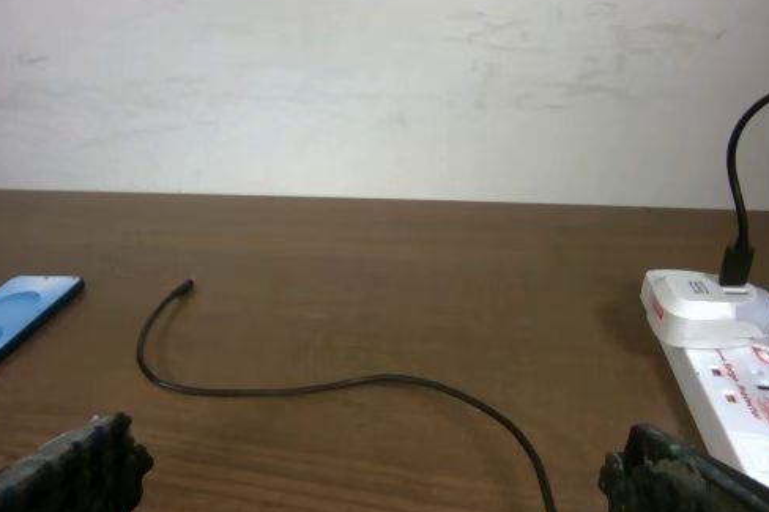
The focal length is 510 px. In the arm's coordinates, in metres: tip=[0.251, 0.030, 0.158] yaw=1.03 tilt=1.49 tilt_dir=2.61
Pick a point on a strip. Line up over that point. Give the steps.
Strip: at (741, 377)
Where the gripper would land: below the image
Error right in the image ~ 0.210 m
Error up in the image ~ 0.171 m
Image right, in the arm's axes = (cos(yaw), sin(yaw)) = (cos(1.03), sin(1.03)) = (0.515, 0.857)
Image up, in the arm's axes = (-sin(yaw), cos(yaw)) = (-0.857, 0.515)
Move = error right * image right + error up * image up = 0.210 * (0.515, 0.857) + 0.171 * (-0.857, 0.515) = (-0.038, 0.268) m
New position = tip + move = (0.251, 0.030) + (-0.038, 0.268) = (0.213, 0.298) m
Length of the move = sqrt((-0.038)**2 + 0.268**2) = 0.271 m
Lined up to begin with (within 0.02 m)? 0.271 >= 0.02, so no
